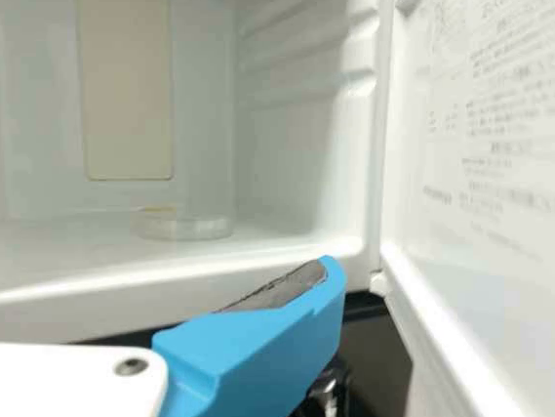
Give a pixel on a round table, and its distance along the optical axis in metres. This photo doesn't show any round table.
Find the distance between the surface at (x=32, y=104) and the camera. 0.451 metres
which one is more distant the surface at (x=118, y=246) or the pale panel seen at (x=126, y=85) the pale panel seen at (x=126, y=85)
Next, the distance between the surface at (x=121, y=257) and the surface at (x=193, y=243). 0.064 metres
